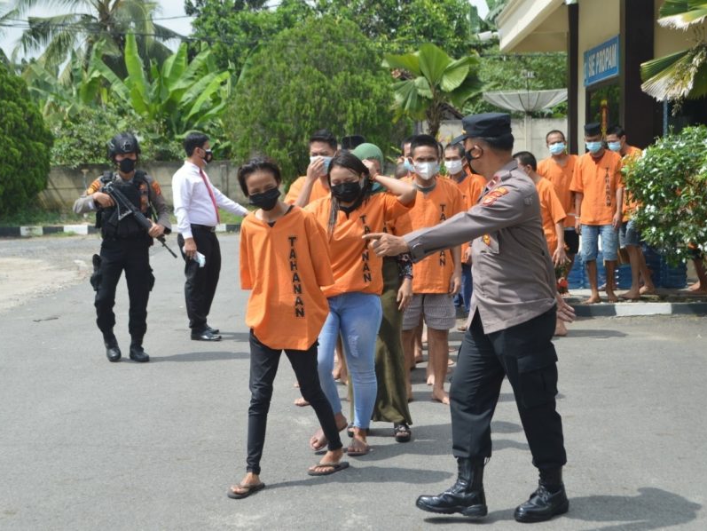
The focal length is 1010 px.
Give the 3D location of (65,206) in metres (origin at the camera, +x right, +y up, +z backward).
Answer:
(-7.62, 1.56, -26.58)

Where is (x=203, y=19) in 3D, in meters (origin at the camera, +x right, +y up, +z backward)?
(-7.32, 11.98, -49.16)

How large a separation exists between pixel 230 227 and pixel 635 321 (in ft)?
51.8

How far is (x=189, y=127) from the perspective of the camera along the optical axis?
98.3ft

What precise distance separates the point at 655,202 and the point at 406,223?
541cm

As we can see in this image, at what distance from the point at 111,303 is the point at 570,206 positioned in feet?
17.5

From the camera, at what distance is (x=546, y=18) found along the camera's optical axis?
59.0 feet

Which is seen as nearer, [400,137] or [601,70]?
[601,70]

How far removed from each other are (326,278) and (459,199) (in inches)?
84.0

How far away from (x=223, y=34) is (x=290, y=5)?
139 inches

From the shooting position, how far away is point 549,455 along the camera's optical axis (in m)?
4.71

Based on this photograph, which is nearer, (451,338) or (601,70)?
(451,338)

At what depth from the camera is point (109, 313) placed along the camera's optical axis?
8.75 m

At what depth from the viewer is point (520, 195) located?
4.60 m

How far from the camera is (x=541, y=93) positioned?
27.4 metres

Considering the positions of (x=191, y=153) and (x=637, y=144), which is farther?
(x=637, y=144)

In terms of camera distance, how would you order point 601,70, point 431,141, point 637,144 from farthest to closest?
point 601,70, point 637,144, point 431,141

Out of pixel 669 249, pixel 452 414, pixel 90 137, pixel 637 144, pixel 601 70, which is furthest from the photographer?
pixel 90 137

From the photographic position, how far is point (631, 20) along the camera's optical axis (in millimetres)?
13046

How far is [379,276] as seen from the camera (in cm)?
575

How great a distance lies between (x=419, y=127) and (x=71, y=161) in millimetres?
11360

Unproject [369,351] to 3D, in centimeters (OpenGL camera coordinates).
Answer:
(9, -48, -566)

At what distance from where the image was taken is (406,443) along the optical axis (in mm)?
6103
